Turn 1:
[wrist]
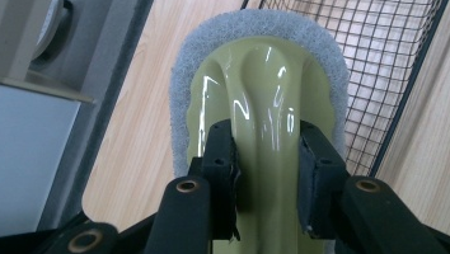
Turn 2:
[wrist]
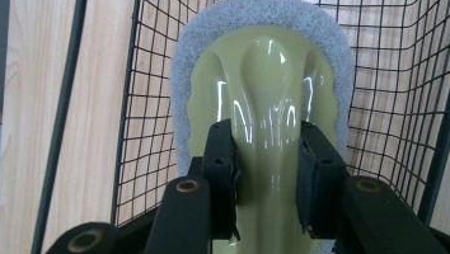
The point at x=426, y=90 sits 16 cm from the camera.
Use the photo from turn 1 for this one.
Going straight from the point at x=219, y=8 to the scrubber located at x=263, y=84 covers 33 cm.
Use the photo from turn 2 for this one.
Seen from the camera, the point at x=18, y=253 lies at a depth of 32 cm.
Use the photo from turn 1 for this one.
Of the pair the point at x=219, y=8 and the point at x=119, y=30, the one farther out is the point at x=119, y=30.
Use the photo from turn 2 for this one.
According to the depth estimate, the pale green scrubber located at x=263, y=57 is 9 cm from the camera.
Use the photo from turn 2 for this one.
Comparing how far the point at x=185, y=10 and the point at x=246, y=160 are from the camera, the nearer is the point at x=246, y=160.
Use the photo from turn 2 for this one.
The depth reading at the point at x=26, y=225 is 32 cm.
